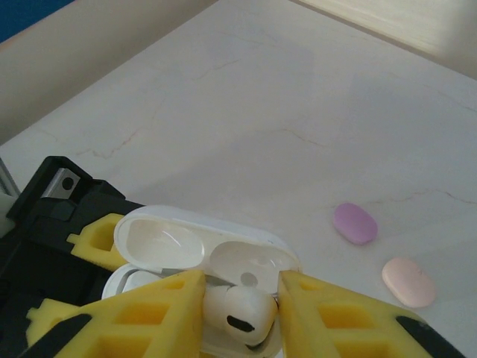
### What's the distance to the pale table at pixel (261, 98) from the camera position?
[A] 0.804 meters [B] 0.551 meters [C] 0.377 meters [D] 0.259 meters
B

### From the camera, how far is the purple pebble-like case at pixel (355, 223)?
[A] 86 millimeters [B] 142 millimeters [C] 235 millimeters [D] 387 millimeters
D

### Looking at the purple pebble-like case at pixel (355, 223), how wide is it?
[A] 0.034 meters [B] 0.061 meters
B

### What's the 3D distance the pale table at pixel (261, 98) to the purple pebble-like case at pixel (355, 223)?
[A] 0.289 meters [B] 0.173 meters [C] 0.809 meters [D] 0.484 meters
A

